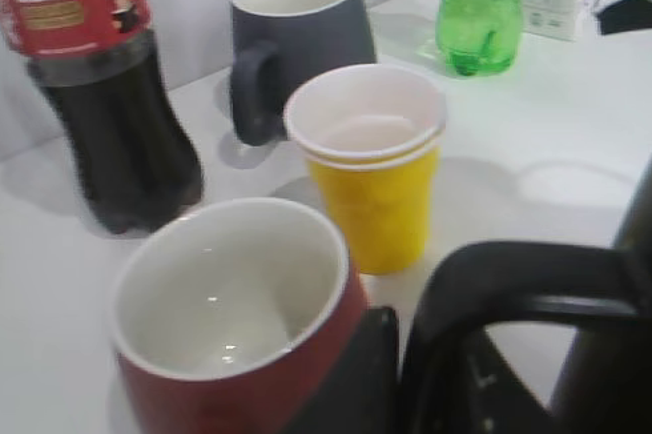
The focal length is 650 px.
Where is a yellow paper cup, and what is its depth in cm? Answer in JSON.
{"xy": [370, 169], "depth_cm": 26.9}
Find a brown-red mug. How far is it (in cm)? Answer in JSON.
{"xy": [232, 350], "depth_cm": 26.9}
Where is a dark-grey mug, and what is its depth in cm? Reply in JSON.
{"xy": [298, 36], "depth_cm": 36.4}
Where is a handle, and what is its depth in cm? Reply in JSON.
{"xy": [510, 310], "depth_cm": 8.8}
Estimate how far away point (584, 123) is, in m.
0.404
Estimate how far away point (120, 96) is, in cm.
30.3
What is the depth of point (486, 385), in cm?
8.9
